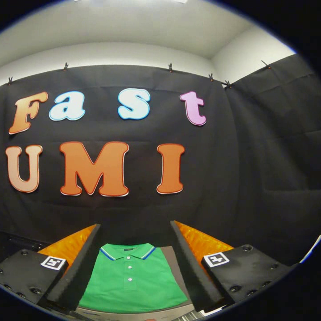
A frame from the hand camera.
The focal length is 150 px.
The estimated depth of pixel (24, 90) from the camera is 0.75 metres.
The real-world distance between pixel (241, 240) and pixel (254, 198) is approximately 0.46 metres.
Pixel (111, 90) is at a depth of 0.96 metres.
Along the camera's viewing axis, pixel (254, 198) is 1.00 metres out.
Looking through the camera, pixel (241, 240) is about 0.98 metres away.
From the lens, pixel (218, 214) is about 1.07 metres away.
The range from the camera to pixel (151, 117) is 1.01 metres.
